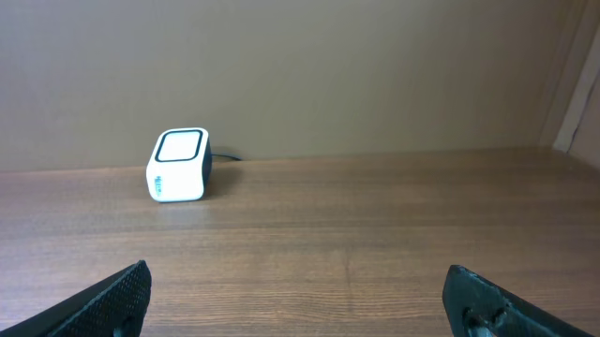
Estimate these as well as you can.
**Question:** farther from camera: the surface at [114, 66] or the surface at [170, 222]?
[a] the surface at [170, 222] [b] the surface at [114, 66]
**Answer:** b

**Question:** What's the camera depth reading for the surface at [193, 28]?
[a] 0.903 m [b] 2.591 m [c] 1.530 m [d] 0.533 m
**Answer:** d

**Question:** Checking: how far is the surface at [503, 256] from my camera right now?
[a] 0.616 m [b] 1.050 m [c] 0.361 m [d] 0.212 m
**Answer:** c

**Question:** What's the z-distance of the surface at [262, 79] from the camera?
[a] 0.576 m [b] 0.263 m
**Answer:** a

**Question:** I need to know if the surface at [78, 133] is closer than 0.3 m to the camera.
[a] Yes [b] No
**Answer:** b

